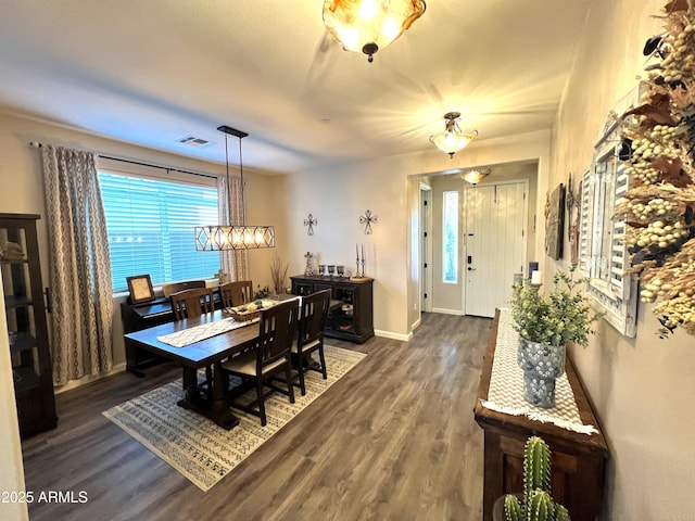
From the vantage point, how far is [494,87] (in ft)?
7.34

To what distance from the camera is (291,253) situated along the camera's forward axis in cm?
524

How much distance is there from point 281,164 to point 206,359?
10.6 feet

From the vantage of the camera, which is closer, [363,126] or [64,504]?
[64,504]

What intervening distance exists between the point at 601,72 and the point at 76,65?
2.87 meters

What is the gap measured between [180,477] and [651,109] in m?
2.69

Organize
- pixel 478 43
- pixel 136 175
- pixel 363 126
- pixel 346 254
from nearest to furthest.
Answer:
1. pixel 478 43
2. pixel 363 126
3. pixel 136 175
4. pixel 346 254

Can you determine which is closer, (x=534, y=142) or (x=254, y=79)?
(x=254, y=79)

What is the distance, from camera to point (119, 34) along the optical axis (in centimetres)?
159

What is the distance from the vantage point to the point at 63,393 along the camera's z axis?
115 inches

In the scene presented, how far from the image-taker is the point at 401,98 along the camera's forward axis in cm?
237

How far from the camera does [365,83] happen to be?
2.12m

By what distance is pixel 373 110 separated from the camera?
8.49 feet

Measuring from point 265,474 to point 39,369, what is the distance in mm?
2088

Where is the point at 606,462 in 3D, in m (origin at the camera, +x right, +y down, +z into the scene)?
(0.91, 0.71, 1.04)

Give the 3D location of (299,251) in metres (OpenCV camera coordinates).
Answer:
(-0.84, -0.16, 5.15)

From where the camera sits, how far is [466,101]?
246cm

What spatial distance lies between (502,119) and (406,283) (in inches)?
88.7

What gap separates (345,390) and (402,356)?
1.06 metres

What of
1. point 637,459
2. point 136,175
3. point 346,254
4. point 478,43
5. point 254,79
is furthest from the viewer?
point 346,254

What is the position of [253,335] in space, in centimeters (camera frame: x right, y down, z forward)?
(-78, 62, 244)

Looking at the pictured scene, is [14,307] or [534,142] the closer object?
[14,307]

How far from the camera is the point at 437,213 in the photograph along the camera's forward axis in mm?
5516
